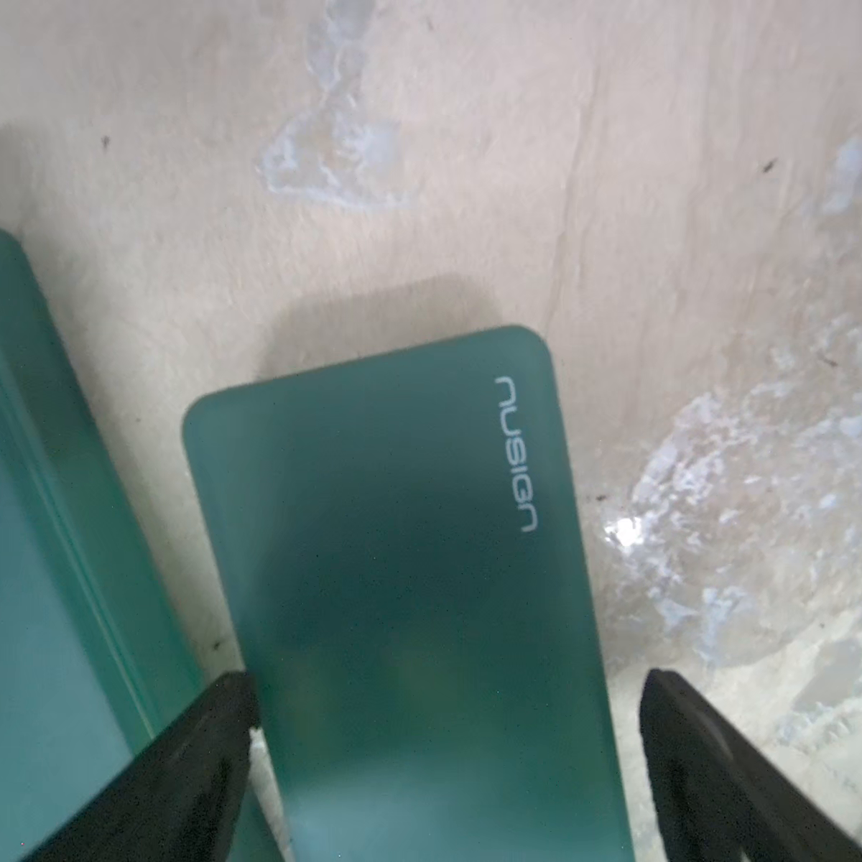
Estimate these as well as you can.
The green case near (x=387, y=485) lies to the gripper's left.
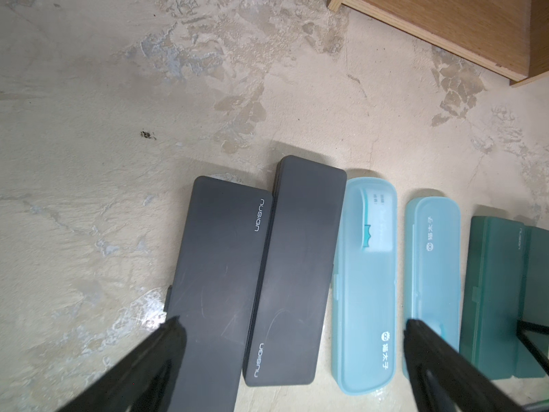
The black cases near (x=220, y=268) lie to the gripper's left.
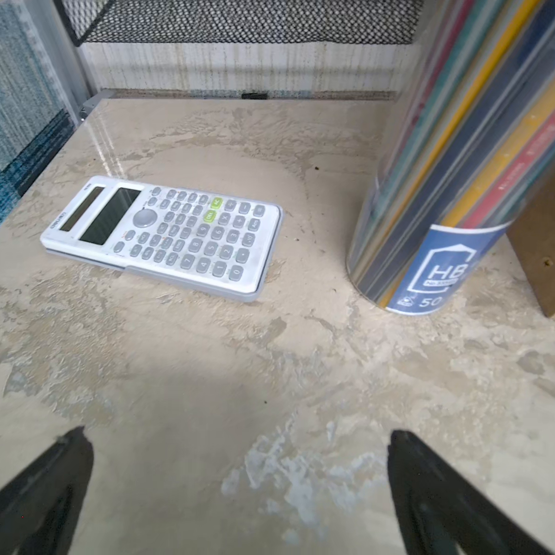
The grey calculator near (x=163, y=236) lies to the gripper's left.
